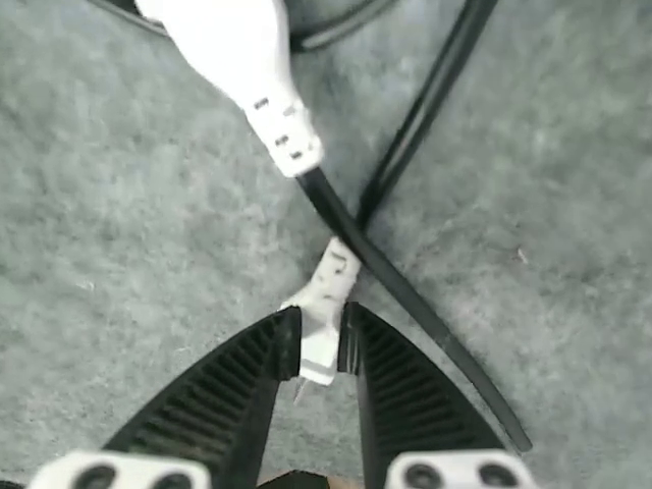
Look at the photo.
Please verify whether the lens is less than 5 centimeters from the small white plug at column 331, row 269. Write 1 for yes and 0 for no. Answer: 0
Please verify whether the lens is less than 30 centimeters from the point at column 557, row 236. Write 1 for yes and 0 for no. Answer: 1
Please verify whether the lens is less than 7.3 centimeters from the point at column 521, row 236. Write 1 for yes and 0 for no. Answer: 0
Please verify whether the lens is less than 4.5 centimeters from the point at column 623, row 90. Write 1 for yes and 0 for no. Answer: 0
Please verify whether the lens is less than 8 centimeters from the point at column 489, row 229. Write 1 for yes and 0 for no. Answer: 0
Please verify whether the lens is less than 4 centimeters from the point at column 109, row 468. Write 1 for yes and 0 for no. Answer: 0
